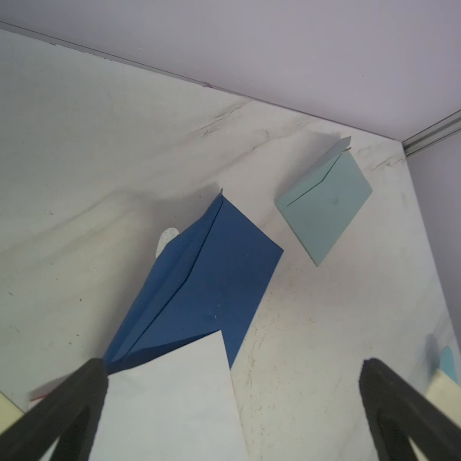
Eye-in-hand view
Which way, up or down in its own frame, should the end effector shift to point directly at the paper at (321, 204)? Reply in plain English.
In gripper coordinates, pointing straight at the paper at (321, 204) requires the gripper to move down.
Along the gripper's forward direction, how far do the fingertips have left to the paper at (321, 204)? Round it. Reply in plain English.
To be level with the paper at (321, 204), the gripper must still advance 0.33 m.
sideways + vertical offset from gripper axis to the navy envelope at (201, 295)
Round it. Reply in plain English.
The sideways and vertical offset from the gripper's axis to the navy envelope at (201, 295) is 0.04 m left and 0.10 m down.
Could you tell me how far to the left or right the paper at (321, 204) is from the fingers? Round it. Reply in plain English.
The lateral shift required before the jaws line up with the paper at (321, 204) is 0.14 m right.
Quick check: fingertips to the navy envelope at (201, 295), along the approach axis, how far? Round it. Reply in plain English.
Along the tool axis, the navy envelope at (201, 295) sits beyond the tool tip by 0.16 m.
